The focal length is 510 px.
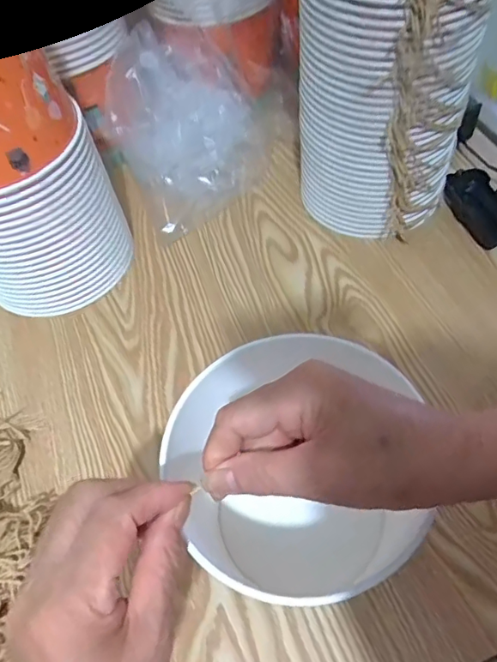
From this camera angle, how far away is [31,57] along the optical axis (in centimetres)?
40.1

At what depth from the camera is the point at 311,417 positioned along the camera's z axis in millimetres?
230

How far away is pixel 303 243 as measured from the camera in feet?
1.911

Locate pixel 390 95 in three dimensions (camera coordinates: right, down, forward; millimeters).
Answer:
(122, -202, 433)

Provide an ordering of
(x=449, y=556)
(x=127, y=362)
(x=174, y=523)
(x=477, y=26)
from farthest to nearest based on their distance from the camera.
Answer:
1. (x=127, y=362)
2. (x=477, y=26)
3. (x=449, y=556)
4. (x=174, y=523)

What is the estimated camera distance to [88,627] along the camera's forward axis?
0.642 ft

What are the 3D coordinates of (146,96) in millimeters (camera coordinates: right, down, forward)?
(-127, -295, 653)

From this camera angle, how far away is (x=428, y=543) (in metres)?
0.386

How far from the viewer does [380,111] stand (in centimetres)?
44.9

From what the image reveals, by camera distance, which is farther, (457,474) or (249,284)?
(249,284)

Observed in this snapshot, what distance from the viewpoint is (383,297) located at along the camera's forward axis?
0.526 m

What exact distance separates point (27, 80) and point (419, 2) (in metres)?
0.298

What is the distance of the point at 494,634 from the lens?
34.5 centimetres

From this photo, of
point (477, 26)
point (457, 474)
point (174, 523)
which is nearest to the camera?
point (457, 474)

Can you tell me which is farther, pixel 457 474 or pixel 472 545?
pixel 472 545

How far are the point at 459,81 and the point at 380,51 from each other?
0.087 meters

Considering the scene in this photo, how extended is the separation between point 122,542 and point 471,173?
56.6 cm

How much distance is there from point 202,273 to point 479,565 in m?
0.386

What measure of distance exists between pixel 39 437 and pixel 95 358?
0.092 m

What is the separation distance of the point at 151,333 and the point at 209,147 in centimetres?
23.4

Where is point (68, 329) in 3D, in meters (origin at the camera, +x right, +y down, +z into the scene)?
(-0.186, -0.001, 0.538)

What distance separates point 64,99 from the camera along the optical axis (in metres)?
0.454
